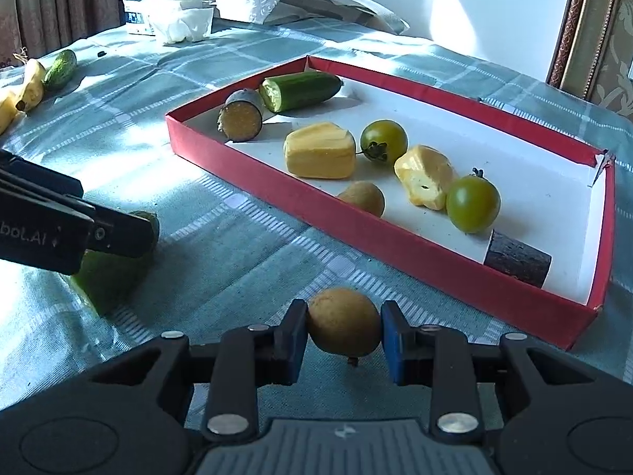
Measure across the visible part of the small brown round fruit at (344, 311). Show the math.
Physical size ≈ 2.4 cm
Opposite edges: (344, 287), (344, 355)
Apparent size = 355 - 287 = 68 px
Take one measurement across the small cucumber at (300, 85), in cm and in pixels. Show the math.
Physical size ≈ 3.3 cm
Opposite edges: (297, 72), (305, 106)
Apparent size = sqrt((305 - 297)^2 + (106 - 72)^2) = 35 px
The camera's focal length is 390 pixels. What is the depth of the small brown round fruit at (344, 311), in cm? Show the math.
Distance = focal length * physical size / apparent size = 390 * 2.4 / 68 = 13.8 cm
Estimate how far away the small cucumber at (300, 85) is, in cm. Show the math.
Distance = focal length * physical size / apparent size = 390 * 3.3 / 35 = 36.8 cm
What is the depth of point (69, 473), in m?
0.036
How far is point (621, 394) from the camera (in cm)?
5.4
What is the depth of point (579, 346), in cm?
18.2
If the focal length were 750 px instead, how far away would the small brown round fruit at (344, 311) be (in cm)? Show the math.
Distance = focal length * physical size / apparent size = 750 * 2.4 / 68 = 26.5 cm
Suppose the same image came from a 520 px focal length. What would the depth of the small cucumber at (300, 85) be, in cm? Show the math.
Distance = focal length * physical size / apparent size = 520 * 3.3 / 35 = 49.0 cm
